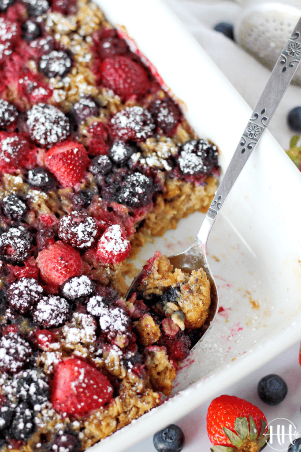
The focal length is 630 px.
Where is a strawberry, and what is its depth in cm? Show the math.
Position in the image: (79, 388)
Opposite edges: (52, 380), (112, 396)
Apparent size = √((112 − 52)² + (396 − 380)²) = 62 px
Real size ≈ 2.8 cm
Depth = focal length × real size / apparent size = 630 × 2.8 / 62 = 28.5 cm
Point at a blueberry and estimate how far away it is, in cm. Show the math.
Position in the image: (272, 389)
Opposite edges: (268, 374), (276, 404)
Apparent size = √((276 − 268)² + (404 − 374)²) = 31 px
Real size ≈ 1.6 cm
Depth = focal length × real size / apparent size = 630 × 1.6 / 31 = 32.5 cm
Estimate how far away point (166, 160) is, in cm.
35.4
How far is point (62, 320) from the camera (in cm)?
30.2
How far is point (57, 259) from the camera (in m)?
0.310
